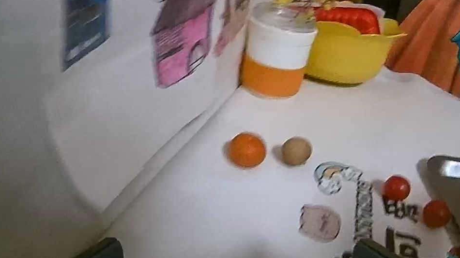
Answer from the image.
Which would be the incorrect pick if the instruction was 'take the one on the left in this view', the small red fruit at (397, 189) or the orange fruit at (246, 147)?
A. the small red fruit
B. the orange fruit
A.
If the image were flipped left-to-right, on which side of the orange fruit at (246, 147) would the small red fruit at (397, 189) be, right or left?
A. left
B. right
A.
If the image centre were the origin and the x-axis pointed right, would the yellow bowl at (343, 55)'s x value be negative or positive?
A. positive
B. negative
A.
To find the yellow bowl at (343, 55) in a copy of this photo rotated 180 degrees, should you look on the left or right?
A. left
B. right
A.
